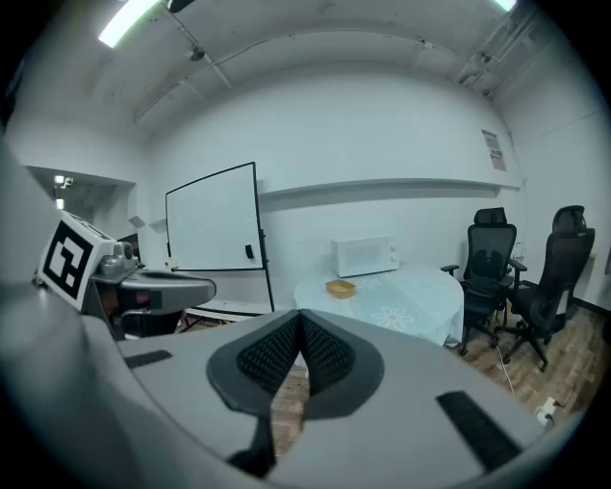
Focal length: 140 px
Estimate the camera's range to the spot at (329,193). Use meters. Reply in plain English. The depth of the spot at (329,193) is 1.314 meters.
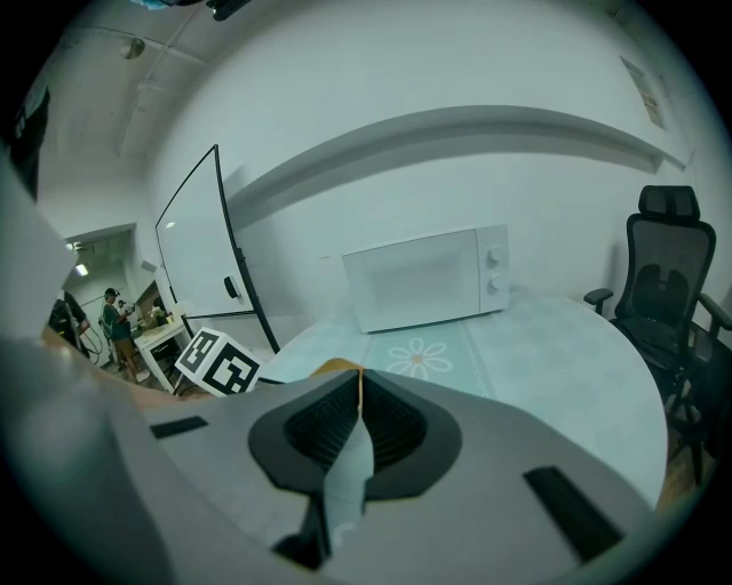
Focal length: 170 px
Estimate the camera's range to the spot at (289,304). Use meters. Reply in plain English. The depth of the spot at (289,304) is 1.098 meters.
